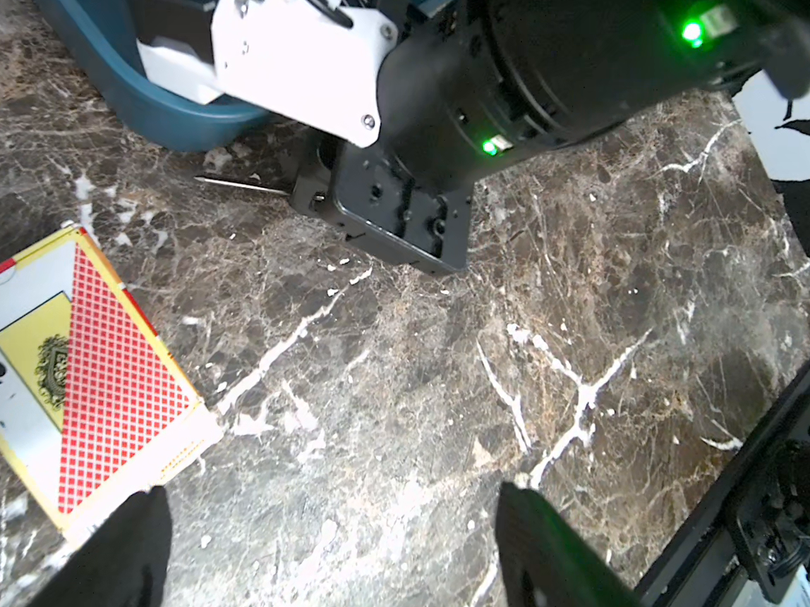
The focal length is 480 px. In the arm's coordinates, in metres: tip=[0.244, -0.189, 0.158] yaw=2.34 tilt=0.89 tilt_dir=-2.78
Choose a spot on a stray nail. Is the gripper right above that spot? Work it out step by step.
Stray nail: pixel (239, 184)
Where the gripper would land: (199, 456)
Gap right in the image ≈ 0.009 m
Gap up in the image ≈ 0.129 m
Image right, in the arm's axes = (cos(yaw), sin(yaw)) = (cos(2.34), sin(2.34)) = (-0.696, 0.718)
Image up, in the arm's axes = (-sin(yaw), cos(yaw)) = (-0.718, -0.696)
Move = gap right × image right + gap up × image up = 0.009 × (-0.696, 0.718) + 0.129 × (-0.718, -0.696) = (-0.099, -0.083) m
Target = tip + move = (0.244, -0.189) + (-0.099, -0.083) = (0.145, -0.272) m
Distance to move = √((-0.099)² + (-0.083)²) = 0.129 m
Lined up (within 0.02 m)? 0.129 ≥ 0.02, so no
